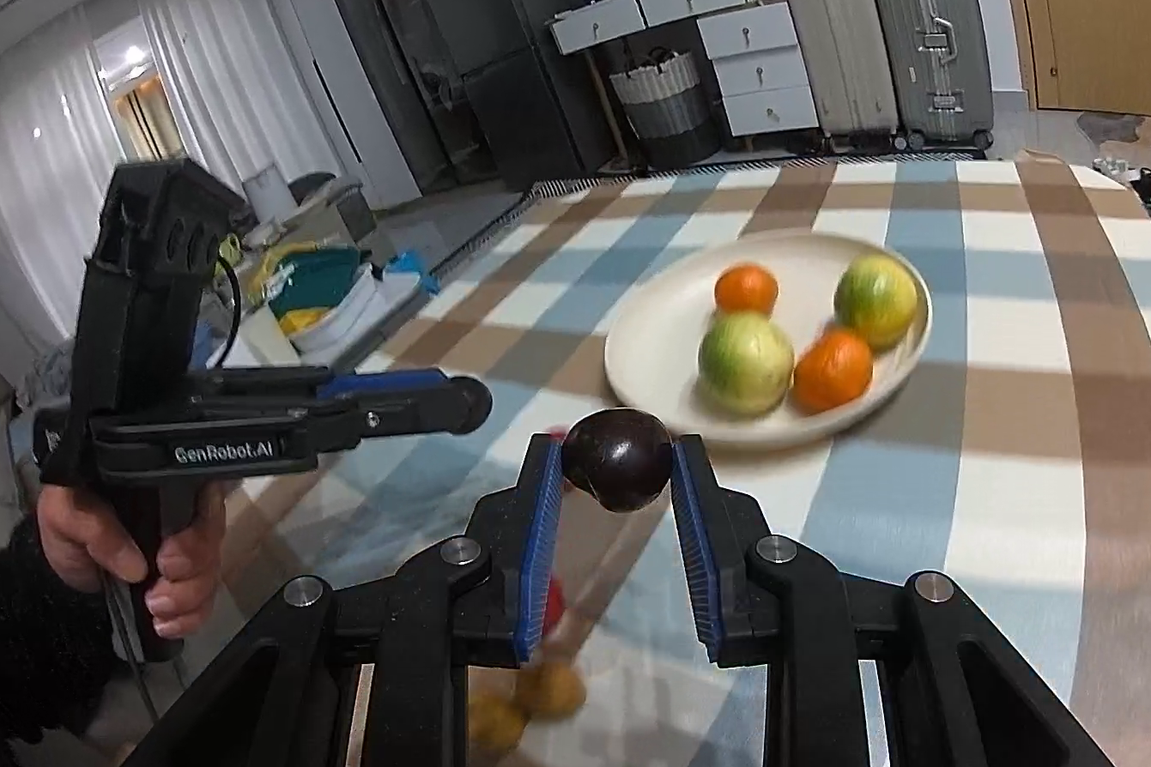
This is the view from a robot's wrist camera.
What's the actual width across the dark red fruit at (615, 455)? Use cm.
2.5
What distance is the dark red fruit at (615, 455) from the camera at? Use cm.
11.7
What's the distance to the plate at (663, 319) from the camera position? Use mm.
360
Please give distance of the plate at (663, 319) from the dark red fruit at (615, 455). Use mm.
247
